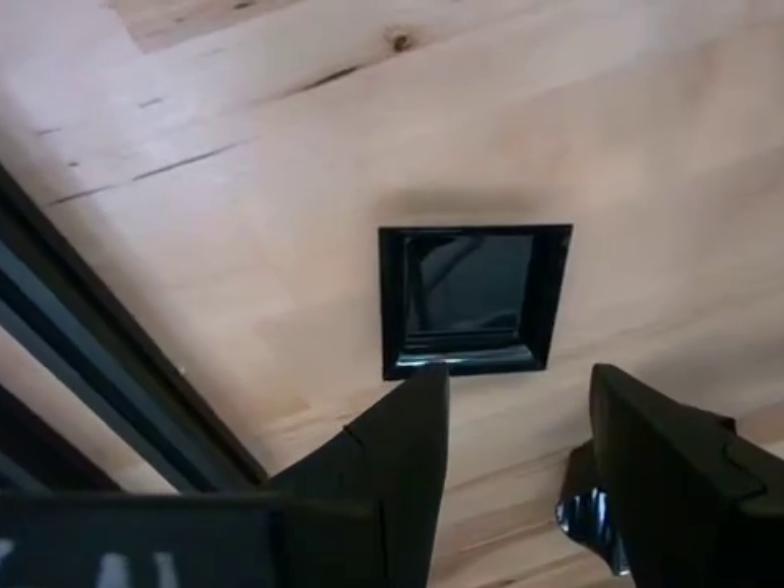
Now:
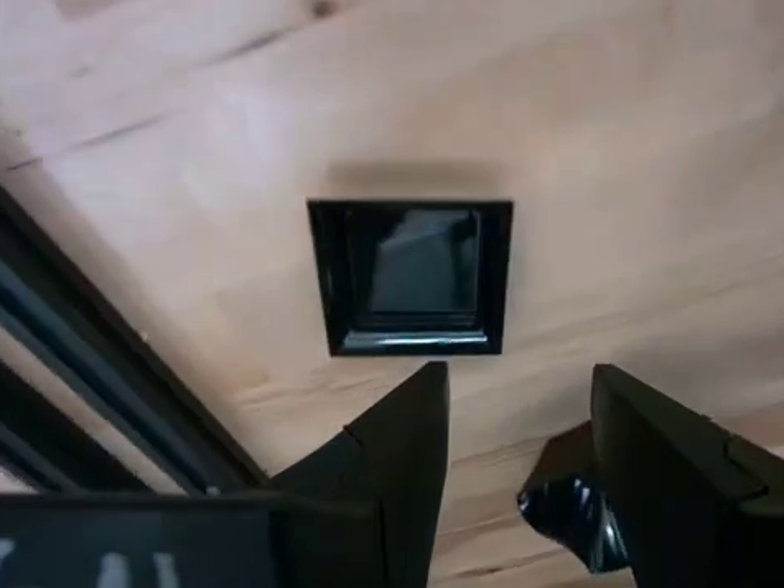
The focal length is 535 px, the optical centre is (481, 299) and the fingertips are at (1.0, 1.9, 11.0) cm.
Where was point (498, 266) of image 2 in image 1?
[547, 285]
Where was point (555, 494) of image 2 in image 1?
[584, 501]
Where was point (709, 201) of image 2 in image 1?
[729, 221]
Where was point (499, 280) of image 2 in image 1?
[550, 299]
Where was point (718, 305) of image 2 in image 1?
[733, 314]
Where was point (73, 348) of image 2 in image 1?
[113, 380]
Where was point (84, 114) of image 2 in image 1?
[146, 145]
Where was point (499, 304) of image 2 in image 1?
[547, 322]
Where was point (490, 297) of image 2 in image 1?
[534, 315]
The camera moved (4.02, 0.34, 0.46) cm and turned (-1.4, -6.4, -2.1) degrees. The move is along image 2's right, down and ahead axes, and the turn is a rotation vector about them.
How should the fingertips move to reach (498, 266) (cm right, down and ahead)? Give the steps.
In image 1: (547, 285)
Lens distortion: small
Without the rotation = (547, 285) rotated by (1.4, 6.4, 2.1) degrees = (610, 275)
Parallax in x = 610 - 498 = 112 px
Pixels from centre = 610 - 481 = 129 px
Depth = (focal length * move right - pixels from centre * move ahead) / parallax = (535 * 4.02 - 129 * 0.46) / 112 = (2150.7 - 59.34) / 112 = 2091.36 / 112 = 18.7 cm
Right of the camera = (x - centre x) * depth / focal length = (498 - 481) * 18.7 / 535 = 0.6 cm
Down from the camera = (y - centre y) * depth / focal length = (266 - 299) * 18.7 / 535 = -1.2 cm
From the fingertips = (right, down, depth) - fingertips = (0.6, -1.2, 18.7) - (1.0, 1.9, 11.0) = (-0.4, -3.1, 7.7) cm
Would closing now pinch that exact spot? no
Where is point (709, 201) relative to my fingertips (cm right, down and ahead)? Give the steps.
In image 1: (729, 221)
Lens distortion: small
Without the rotation = (729, 221) rotated by (1.4, 6.4, 2.1) degrees = (810, 213)
Parallax in x = 810 - 709 = 101 px
Pixels from centre = 810 - 481 = 329 px
Depth = (focal length * move right - pixels from centre * move ahead) / parallax = (535 * 4.02 - 329 * 0.46) / 101 = (2150.7 - 151.34) / 101 = 1999.36 / 101 = 19.8 cm
Right of the camera = (x - centre x) * depth / focal length = (709 - 481) * 19.8 / 535 = 8.4 cm
Down from the camera = (y - centre y) * depth / focal length = (201 - 299) * 19.8 / 535 = -3.6 cm
From the fingertips = (right, down, depth) - fingertips = (8.4, -3.6, 19.8) - (1.0, 1.9, 11.0) = (7.4, -5.5, 8.8) cm
Would closing now pinch that exact spot? no
